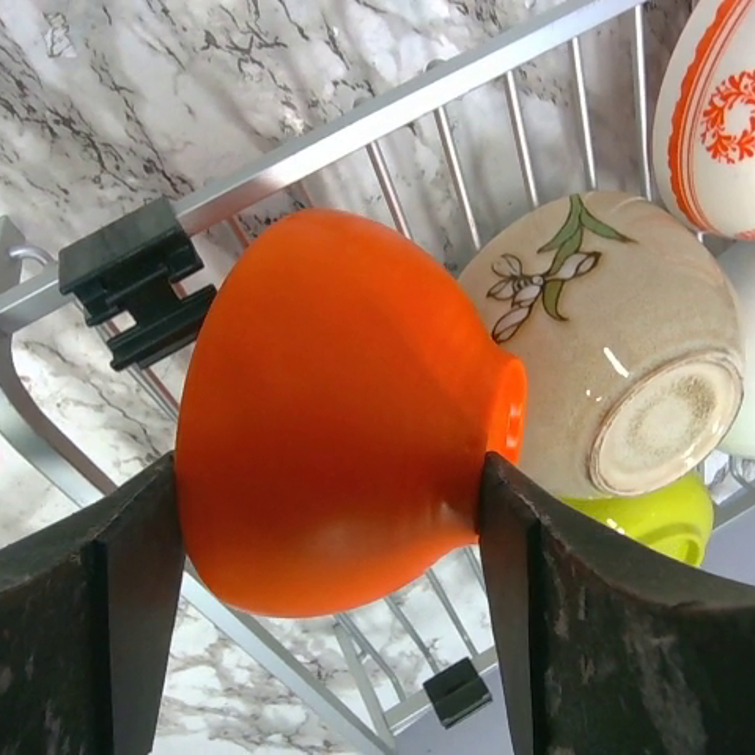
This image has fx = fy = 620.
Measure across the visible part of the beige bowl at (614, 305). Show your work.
Actual size ~ 10.3 cm
Edge pixels: (567, 199), (661, 485)
Size in the image = sqrt((661 - 567)**2 + (485 - 199)**2) = 301 px
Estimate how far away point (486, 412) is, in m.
0.14
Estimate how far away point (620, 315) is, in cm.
18.3
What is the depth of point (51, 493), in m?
0.26
